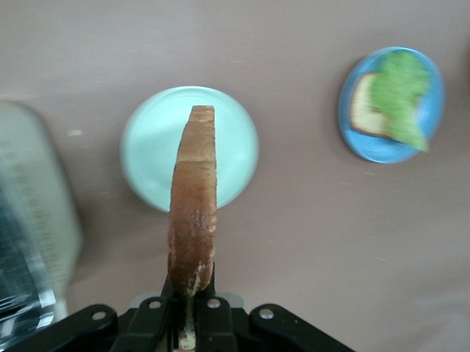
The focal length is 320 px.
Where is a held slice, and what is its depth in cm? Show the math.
Pixel: (192, 205)
Edges: (169, 226), (215, 229)
Span in pixels = √((215 − 169)² + (229 − 226)²) = 46 px
Actual span ≈ 1.8 cm
Distance from the camera = focal length × actual span / span in pixels = 320 × 1.8 / 46 = 12.5 cm
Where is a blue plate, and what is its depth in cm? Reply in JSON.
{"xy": [435, 120], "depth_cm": 56.1}
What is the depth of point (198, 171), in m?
0.134
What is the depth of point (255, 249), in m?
0.563
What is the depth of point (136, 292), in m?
0.537
